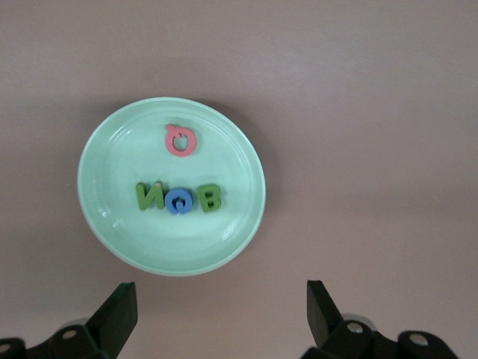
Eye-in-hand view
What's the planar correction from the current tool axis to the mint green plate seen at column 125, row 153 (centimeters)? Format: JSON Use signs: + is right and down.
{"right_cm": -11.3, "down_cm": -7.1}

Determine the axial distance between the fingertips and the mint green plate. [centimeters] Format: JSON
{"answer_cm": 15.9}

